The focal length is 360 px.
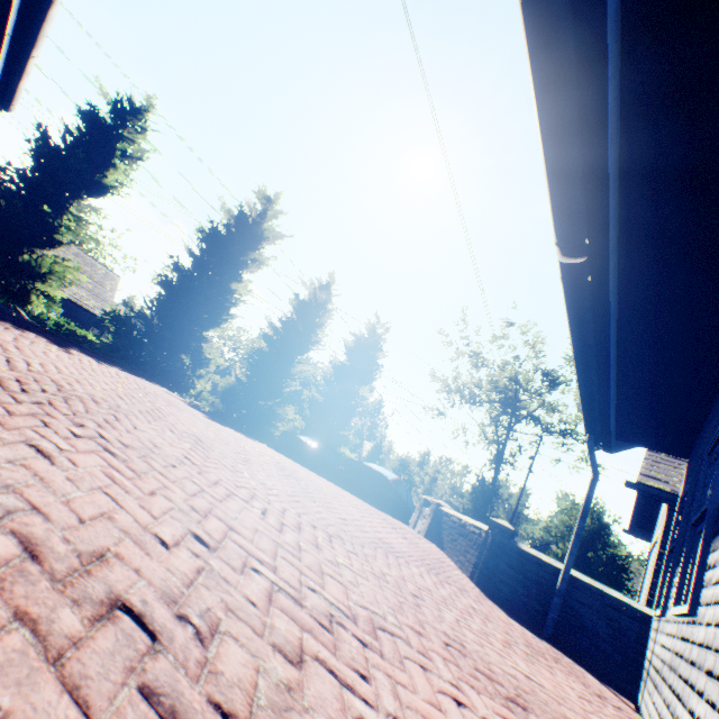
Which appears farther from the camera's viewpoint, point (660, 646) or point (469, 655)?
point (660, 646)

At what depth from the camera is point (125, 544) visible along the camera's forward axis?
1675 mm

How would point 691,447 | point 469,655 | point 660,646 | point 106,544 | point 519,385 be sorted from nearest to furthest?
point 106,544 → point 469,655 → point 660,646 → point 691,447 → point 519,385

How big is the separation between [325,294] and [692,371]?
718 inches

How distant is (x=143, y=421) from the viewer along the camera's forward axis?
14.3 ft

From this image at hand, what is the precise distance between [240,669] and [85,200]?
618 inches

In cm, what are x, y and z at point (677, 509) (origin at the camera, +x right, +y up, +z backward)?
(433, -204, -489)

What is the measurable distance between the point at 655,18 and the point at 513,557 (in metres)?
6.83

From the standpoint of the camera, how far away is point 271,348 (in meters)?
19.6

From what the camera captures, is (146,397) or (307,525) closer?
(307,525)

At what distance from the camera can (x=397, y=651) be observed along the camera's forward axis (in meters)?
2.14

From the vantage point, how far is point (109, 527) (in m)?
1.74

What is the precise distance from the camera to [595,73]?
6.63 ft

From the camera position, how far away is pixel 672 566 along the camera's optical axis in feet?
13.1

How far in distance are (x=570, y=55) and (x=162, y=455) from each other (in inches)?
171

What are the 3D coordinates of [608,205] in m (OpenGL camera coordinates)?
(1.82, 1.13, -2.63)

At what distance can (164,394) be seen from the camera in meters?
8.52

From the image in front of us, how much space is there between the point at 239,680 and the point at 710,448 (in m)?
4.28

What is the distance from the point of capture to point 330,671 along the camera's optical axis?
158 centimetres

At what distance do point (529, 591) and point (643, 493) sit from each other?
12.9 ft

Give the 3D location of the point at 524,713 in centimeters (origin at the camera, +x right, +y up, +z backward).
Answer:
(104, -224, -228)

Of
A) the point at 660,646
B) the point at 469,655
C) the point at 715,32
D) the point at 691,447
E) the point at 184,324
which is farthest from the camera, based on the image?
the point at 184,324
